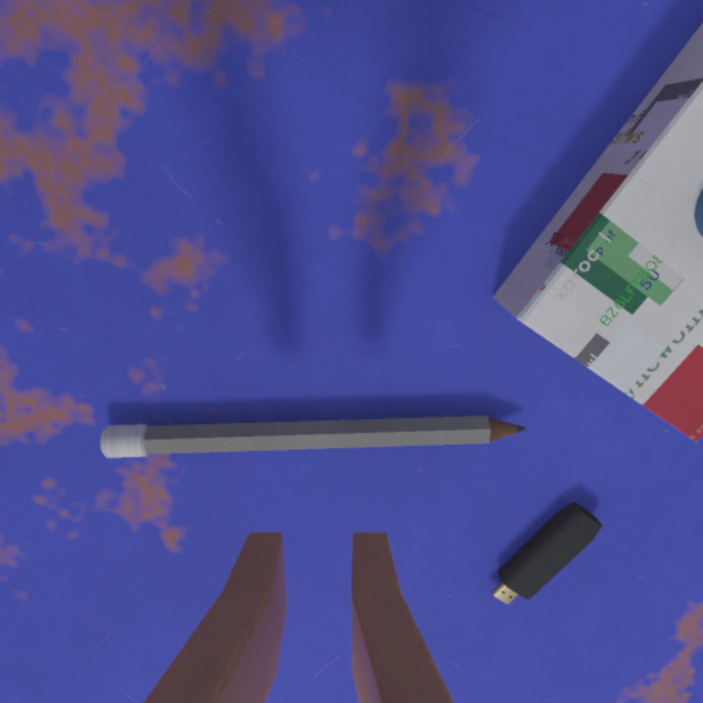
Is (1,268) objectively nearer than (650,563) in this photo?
Yes

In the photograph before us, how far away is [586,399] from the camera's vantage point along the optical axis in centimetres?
17.7

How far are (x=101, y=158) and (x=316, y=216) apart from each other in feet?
0.191

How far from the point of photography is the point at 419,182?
152 millimetres

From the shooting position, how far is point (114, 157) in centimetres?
14.6

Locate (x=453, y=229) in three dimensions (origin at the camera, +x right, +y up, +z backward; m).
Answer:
(0.029, 0.034, -0.157)

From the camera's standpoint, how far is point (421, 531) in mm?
192

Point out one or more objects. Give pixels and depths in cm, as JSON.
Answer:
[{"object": "pencil", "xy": [301, 434], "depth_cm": 16.6}, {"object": "plug", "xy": [546, 552], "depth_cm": 18.7}]

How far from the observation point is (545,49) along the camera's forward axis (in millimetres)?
142

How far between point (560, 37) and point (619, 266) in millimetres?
60

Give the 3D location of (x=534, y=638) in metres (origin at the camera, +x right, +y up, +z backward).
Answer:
(0.069, -0.109, -0.211)

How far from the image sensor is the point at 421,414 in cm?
17.6

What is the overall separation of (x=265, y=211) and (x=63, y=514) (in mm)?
120

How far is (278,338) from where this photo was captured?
0.165 m

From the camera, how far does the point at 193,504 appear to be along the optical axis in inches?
7.22

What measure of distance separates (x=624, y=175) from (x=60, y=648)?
23.8 cm

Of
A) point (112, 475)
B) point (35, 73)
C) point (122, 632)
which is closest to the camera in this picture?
point (35, 73)

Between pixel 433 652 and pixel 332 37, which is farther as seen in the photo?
pixel 433 652
